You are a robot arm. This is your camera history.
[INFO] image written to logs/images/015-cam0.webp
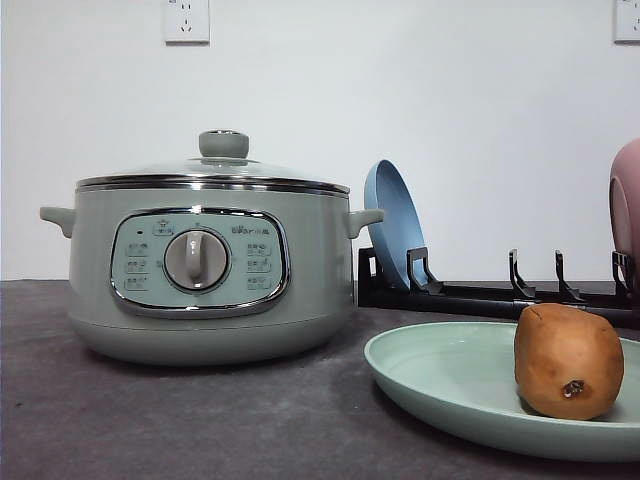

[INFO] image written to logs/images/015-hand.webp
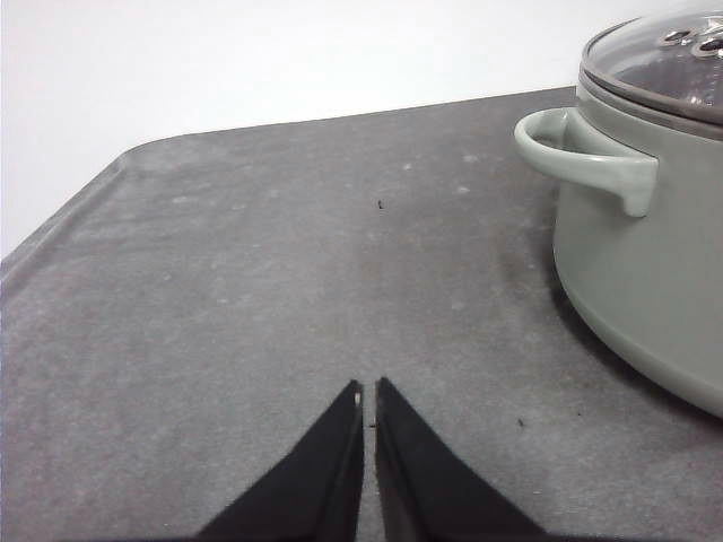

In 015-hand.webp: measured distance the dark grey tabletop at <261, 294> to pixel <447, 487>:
31.2 cm
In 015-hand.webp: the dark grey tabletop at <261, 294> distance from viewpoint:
37.7 cm
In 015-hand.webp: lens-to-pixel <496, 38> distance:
66.7 cm
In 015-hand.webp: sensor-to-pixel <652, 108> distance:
19.5 cm
